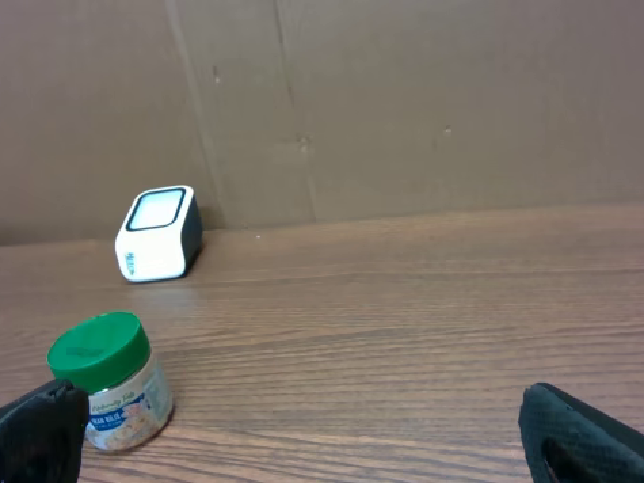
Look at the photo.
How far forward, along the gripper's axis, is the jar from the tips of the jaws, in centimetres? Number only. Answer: 16.7
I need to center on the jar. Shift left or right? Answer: left
